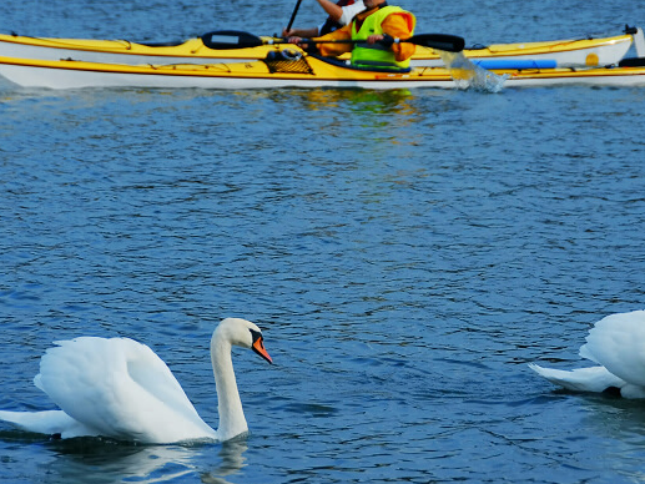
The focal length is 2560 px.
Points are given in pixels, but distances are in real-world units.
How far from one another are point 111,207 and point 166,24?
21.2 m

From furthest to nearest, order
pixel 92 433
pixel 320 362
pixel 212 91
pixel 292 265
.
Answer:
pixel 212 91 > pixel 292 265 > pixel 320 362 > pixel 92 433

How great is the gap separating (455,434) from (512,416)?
2.33ft

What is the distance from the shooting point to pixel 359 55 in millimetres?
36851

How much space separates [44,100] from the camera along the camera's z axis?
117 ft

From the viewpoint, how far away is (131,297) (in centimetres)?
2001

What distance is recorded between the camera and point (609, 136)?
32.1 meters

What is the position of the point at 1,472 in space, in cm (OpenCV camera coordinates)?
(-169, 121, 1351)

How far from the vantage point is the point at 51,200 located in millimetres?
26032

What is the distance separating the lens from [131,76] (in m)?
36.2

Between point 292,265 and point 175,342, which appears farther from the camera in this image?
point 292,265

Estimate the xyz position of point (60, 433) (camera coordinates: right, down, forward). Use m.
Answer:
(-1.46, 1.07, 14.32)

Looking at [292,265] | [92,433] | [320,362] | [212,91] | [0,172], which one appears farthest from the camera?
[212,91]

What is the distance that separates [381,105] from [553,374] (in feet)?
66.2

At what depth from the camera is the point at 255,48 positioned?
123 ft

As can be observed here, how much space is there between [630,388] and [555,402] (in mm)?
484

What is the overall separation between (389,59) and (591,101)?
2947 mm

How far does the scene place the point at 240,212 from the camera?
25.4 metres

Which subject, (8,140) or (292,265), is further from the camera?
(8,140)

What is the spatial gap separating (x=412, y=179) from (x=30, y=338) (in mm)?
10837

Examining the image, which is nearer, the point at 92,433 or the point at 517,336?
the point at 92,433

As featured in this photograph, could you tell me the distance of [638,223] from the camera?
24.5 metres

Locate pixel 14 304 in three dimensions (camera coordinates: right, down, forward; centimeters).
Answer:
(-235, 48, 1955)
